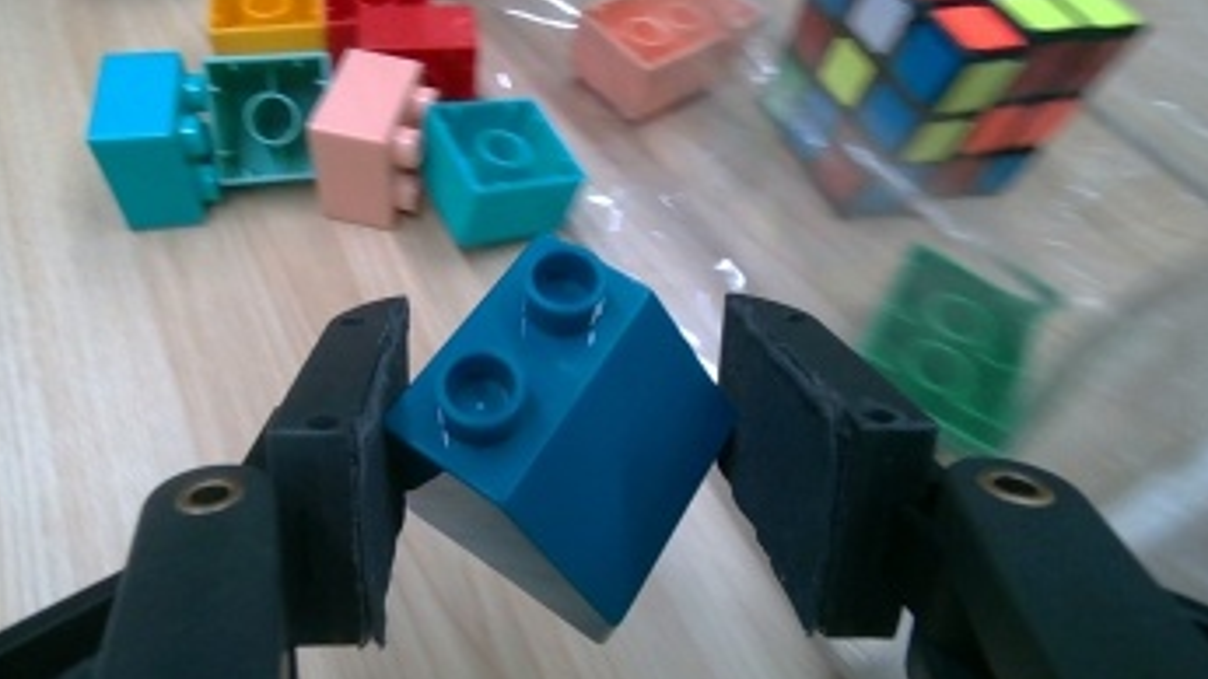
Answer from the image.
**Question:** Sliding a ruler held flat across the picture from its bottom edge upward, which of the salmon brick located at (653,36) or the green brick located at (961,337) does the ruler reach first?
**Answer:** the green brick

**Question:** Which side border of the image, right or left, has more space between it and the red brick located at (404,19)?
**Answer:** right

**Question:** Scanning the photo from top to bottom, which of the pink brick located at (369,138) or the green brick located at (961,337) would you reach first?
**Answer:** the pink brick

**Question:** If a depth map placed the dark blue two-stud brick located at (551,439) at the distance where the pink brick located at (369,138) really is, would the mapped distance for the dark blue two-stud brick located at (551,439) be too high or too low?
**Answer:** too high

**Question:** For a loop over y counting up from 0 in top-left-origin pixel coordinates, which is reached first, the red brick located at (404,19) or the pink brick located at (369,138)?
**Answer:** the red brick

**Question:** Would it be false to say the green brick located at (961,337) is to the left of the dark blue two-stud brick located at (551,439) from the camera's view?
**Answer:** yes

